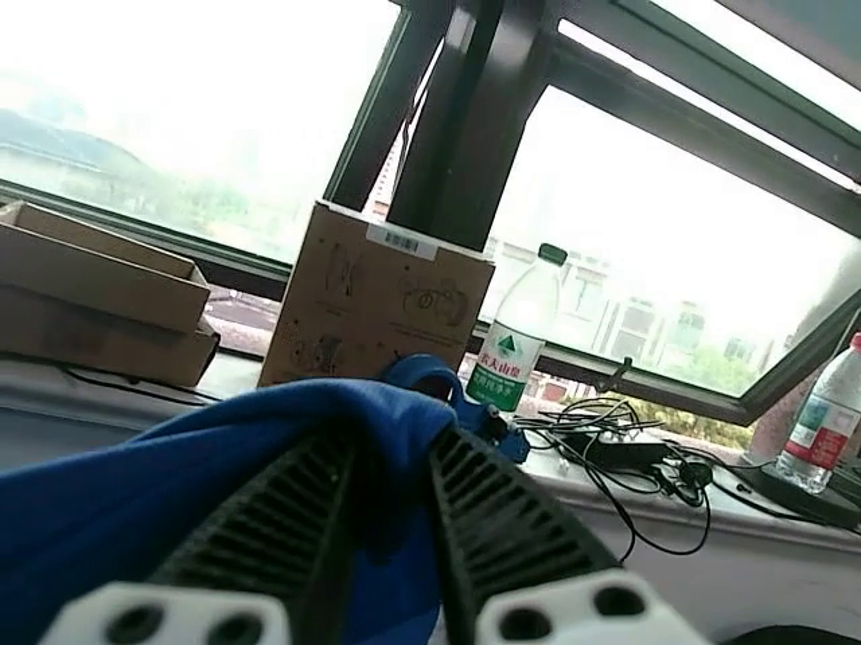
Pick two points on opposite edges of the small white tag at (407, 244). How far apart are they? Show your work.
True span ~ 6.3 cm
Endpoints: (368, 230), (435, 254)
Apparent span = sqrt((435 - 368)**2 + (254 - 230)**2) = 71 px
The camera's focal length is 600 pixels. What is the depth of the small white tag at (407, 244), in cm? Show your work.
Distance from the camera = focal length * true span / apparent span = 600 * 6.3 / 71 = 53.2 cm
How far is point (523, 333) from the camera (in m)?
0.617
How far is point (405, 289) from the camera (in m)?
0.540
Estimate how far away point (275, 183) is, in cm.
76.2
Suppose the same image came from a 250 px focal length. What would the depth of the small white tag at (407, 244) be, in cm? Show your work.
Distance from the camera = focal length * true span / apparent span = 250 * 6.3 / 71 = 22.2 cm
